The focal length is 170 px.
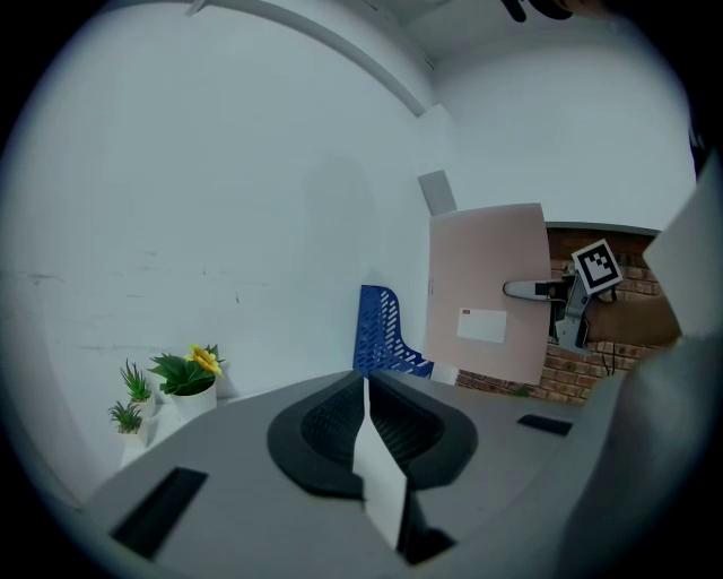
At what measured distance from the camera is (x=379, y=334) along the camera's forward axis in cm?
50.8

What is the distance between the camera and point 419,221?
2.537 feet

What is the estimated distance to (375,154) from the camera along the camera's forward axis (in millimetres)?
556

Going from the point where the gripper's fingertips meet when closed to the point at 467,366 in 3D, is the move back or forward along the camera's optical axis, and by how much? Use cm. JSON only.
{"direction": "forward", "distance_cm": 19.2}

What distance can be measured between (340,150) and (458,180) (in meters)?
0.66

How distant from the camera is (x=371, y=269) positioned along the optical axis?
1.934ft

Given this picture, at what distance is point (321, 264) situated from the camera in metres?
0.46

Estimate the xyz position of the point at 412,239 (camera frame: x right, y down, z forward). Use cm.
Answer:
(23.2, -21.9, 74.6)

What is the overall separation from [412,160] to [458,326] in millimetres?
816

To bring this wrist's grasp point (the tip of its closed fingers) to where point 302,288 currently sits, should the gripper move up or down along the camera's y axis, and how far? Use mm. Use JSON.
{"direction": "up", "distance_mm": 48}

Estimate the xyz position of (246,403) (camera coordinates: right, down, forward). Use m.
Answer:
(-0.053, 0.054, 0.061)

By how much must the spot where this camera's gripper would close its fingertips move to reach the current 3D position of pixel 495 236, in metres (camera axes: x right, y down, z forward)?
(0.244, -0.148, 0.158)

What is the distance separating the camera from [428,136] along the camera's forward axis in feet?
2.64

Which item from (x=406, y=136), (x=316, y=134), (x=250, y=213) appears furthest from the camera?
(x=406, y=136)

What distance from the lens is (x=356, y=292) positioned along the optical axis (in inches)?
21.88

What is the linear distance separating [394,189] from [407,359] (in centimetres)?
64.4

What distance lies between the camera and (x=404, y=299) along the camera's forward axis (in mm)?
739

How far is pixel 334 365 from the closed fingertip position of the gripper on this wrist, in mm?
470

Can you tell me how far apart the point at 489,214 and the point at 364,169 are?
1.465 ft

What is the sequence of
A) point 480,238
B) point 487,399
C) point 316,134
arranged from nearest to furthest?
1. point 487,399
2. point 480,238
3. point 316,134

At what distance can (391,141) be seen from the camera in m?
0.61

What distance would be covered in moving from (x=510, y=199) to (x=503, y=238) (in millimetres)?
649

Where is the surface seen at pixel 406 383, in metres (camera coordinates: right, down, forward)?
(0.024, 0.053, 0.084)

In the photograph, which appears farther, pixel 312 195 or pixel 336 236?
pixel 336 236

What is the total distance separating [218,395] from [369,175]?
2.634 ft

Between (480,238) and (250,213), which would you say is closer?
(480,238)

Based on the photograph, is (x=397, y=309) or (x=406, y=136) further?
(x=406, y=136)
